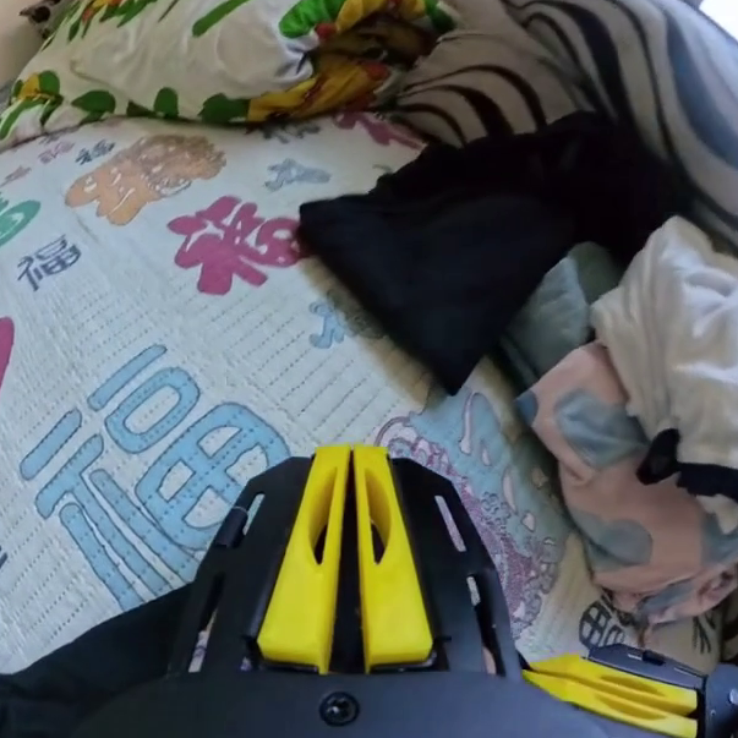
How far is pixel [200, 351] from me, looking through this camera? 22.4 cm.
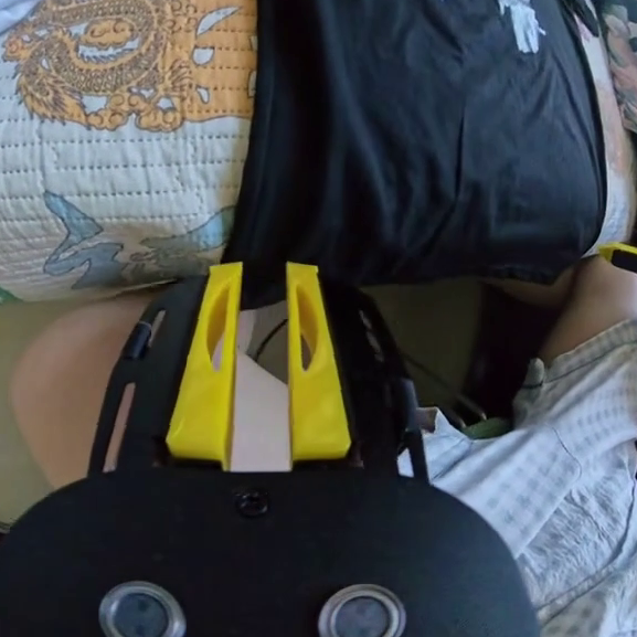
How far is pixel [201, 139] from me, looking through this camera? 14.0 cm.
